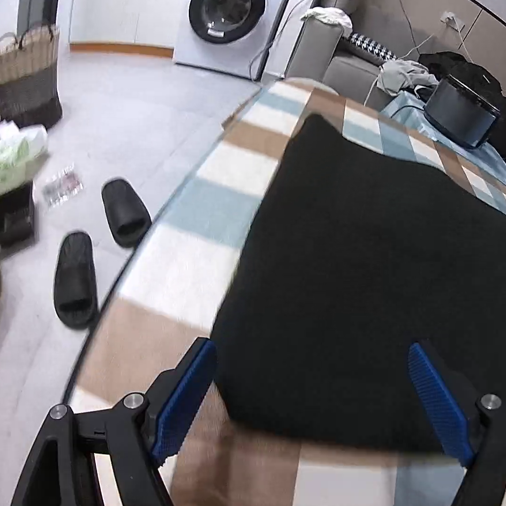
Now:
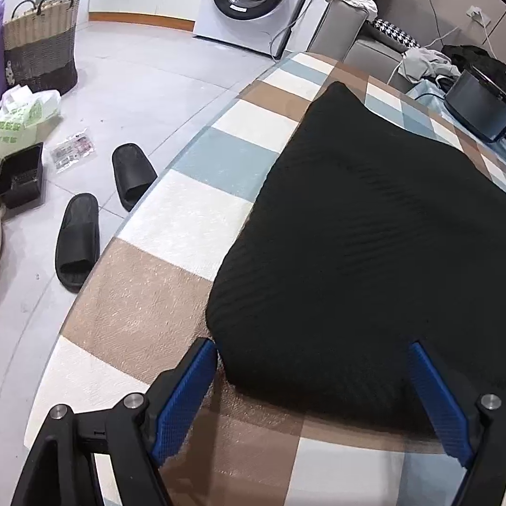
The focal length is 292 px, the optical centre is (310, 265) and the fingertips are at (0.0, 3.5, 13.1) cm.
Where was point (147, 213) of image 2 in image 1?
[143, 267]
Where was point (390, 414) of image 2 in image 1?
[388, 437]
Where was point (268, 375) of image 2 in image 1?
[265, 412]
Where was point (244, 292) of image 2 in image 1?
[241, 335]
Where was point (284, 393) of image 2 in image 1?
[281, 426]
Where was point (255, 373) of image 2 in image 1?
[255, 408]
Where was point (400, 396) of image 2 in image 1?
[397, 418]
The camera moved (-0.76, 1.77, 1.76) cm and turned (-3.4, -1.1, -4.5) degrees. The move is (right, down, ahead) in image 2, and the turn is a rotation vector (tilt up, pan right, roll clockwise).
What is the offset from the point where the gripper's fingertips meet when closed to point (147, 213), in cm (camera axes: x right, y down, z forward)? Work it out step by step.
Same point in image 1: (143, 267)
Lens distortion: too large to triangulate
Estimated depth ~ 18.1 cm
Right of the camera ~ -11.5 cm
Down from the camera ~ -3.7 cm
From the fingertips = (right, down, depth) - fingertips = (-11.5, -3.7, 18.1) - (0.0, 3.5, 13.1) = (-11.5, -7.2, 5.0) cm
Between the fingers? no
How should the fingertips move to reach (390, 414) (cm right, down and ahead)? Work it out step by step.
Same point in image 1: (388, 437)
Lens distortion: too large to triangulate
Estimated depth ~ 14.9 cm
Right of the camera ~ 4.7 cm
Down from the camera ~ 8.7 cm
From the fingertips = (right, down, depth) - fingertips = (4.7, 8.7, 14.9) - (0.0, 3.5, 13.1) = (4.7, 5.2, 1.8) cm
Between the fingers? no
